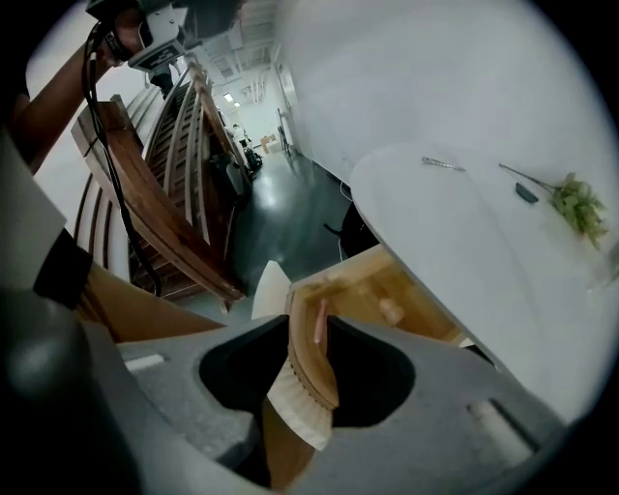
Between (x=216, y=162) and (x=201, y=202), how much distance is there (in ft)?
2.433

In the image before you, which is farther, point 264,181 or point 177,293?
point 264,181

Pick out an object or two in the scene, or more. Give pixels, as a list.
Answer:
- pink makeup stick (318, 327)
- open drawer (430, 314)

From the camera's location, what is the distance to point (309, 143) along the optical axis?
2.298 meters

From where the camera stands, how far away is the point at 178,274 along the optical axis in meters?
1.107

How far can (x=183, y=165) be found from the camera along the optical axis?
1232 millimetres

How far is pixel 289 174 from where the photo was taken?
2521mm

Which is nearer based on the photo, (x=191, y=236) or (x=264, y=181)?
(x=191, y=236)

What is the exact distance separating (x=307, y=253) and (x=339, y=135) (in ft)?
3.964

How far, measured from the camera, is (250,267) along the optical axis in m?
1.248

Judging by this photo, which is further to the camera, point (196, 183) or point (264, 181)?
point (264, 181)

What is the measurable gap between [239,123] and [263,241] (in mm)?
4743

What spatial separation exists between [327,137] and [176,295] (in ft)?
7.688

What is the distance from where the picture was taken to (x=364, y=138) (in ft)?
3.068

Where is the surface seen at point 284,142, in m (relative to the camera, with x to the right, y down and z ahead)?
(-0.584, -2.667, 3.366)

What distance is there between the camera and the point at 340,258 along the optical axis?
113.8 centimetres

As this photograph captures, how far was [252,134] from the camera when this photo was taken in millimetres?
3940

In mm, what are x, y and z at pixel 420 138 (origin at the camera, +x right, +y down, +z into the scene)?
(548, -513, 512)
